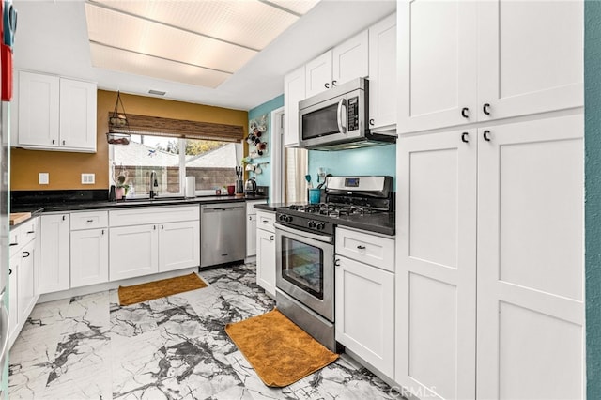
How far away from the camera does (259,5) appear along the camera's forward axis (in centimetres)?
194

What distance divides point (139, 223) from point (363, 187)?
2.60 meters

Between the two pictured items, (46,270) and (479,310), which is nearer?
(479,310)

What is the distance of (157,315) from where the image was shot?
2.75 m

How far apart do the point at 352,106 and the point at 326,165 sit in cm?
105

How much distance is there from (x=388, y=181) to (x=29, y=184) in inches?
154

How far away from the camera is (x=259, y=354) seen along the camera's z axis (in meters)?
2.12

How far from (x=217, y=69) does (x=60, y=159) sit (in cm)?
229

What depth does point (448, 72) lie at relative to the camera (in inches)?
55.8

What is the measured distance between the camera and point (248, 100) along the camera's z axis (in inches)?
171

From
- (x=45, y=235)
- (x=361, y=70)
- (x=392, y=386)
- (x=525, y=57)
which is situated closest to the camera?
(x=525, y=57)

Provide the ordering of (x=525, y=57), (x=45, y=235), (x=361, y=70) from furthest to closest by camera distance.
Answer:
(x=45, y=235) → (x=361, y=70) → (x=525, y=57)

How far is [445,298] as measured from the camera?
1432mm

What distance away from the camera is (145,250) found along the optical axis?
3.59 meters

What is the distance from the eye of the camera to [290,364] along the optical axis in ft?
6.59

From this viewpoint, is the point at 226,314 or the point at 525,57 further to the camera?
the point at 226,314

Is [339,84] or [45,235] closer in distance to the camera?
[339,84]

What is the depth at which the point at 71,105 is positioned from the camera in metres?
3.38

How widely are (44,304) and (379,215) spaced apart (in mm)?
3321

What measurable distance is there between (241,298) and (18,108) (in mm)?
2982

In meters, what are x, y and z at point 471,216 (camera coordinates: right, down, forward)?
(0.74, 0.07, 1.32)

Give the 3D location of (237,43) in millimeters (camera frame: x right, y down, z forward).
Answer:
(-508, -1253, 2451)

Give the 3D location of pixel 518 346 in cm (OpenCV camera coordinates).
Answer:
(85, 57, 119)
